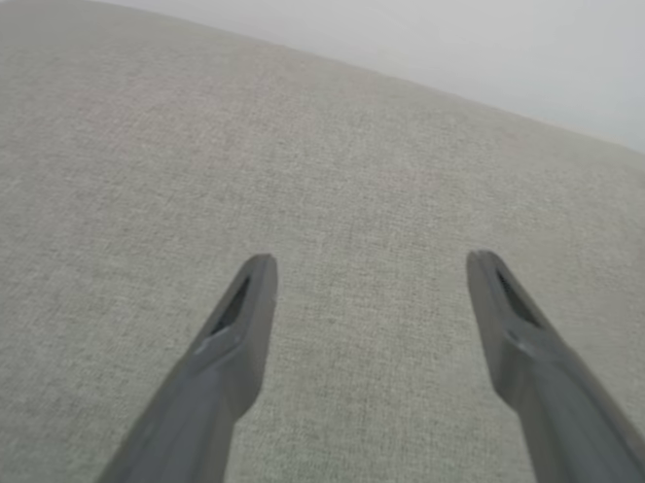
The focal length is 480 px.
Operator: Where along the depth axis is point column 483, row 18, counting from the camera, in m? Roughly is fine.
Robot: 0.51 meters.
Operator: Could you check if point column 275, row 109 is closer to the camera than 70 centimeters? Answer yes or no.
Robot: Yes.
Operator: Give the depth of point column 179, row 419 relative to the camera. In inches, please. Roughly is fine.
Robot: 3 inches.
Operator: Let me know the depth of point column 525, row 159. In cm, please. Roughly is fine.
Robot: 31 centimeters.
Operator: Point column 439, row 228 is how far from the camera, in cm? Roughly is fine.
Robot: 25 centimeters.
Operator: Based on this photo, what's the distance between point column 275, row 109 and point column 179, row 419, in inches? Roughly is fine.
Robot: 10 inches.
